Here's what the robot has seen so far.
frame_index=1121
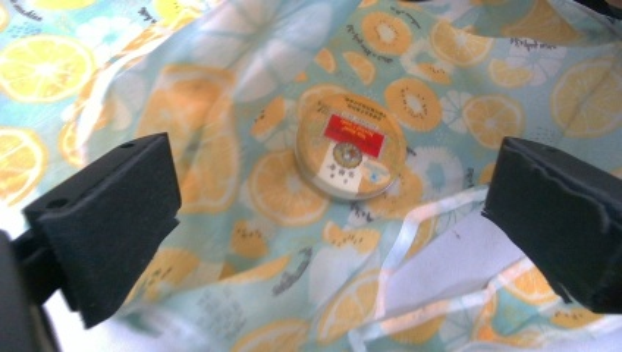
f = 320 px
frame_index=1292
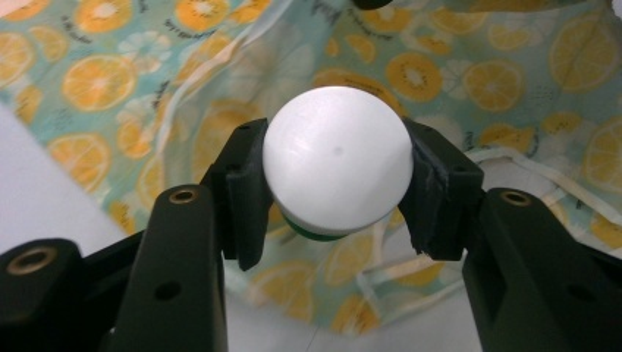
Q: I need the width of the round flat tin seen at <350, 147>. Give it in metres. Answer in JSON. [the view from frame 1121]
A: {"result_m": 0.070}
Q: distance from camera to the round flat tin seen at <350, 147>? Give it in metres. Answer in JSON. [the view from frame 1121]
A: {"result_m": 0.196}
